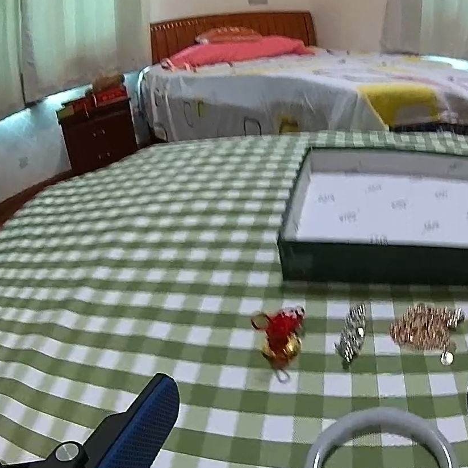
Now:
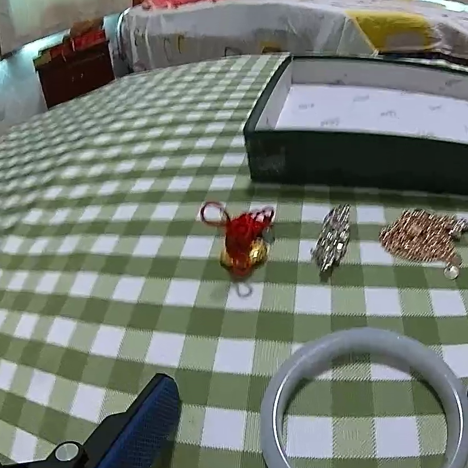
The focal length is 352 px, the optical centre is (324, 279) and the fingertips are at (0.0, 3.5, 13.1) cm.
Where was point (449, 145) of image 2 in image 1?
[448, 249]
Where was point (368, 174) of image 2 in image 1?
[381, 273]
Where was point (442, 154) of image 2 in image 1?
[442, 256]
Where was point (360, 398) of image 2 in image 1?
[373, 459]
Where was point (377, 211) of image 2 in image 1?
[388, 307]
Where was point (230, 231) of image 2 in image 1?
[271, 330]
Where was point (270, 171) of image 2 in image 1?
[298, 272]
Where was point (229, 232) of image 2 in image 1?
[270, 331]
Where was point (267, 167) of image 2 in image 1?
[296, 268]
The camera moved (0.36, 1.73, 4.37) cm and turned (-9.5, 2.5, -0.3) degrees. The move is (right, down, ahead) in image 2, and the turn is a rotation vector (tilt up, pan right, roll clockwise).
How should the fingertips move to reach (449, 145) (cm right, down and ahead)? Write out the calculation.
Match in image 1: (448, 249)
Lens distortion: too large to triangulate
Estimated depth ≈ 17.3 cm
Right of the camera ≈ 6.8 cm
Down from the camera ≈ -7.3 cm
Offset = (right, down, depth) - fingertips = (6.8, -7.3, 17.3) - (0.0, 3.5, 13.1) = (6.8, -10.8, 4.2) cm
Between the fingers? no
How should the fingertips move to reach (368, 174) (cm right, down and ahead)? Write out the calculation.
Match in image 1: (381, 273)
Lens distortion: too large to triangulate
Estimated depth ≈ 19.4 cm
Right of the camera ≈ 2.5 cm
Down from the camera ≈ -6.0 cm
Offset = (right, down, depth) - fingertips = (2.5, -6.0, 19.4) - (0.0, 3.5, 13.1) = (2.5, -9.5, 6.3) cm
Between the fingers? no
